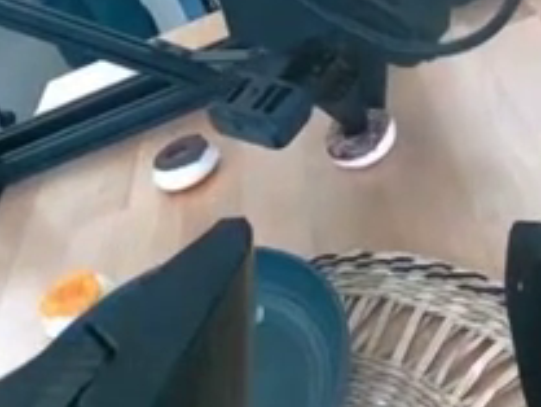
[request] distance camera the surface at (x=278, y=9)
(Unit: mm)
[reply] 380 mm.
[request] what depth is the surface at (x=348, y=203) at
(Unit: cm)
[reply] 51.8 cm.
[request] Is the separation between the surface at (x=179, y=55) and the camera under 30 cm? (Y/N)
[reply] N.
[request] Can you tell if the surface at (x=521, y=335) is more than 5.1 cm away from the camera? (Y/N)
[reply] Y.
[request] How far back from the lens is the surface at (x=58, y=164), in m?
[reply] 0.731 m.
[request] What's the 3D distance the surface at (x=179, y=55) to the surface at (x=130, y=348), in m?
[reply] 0.637 m.
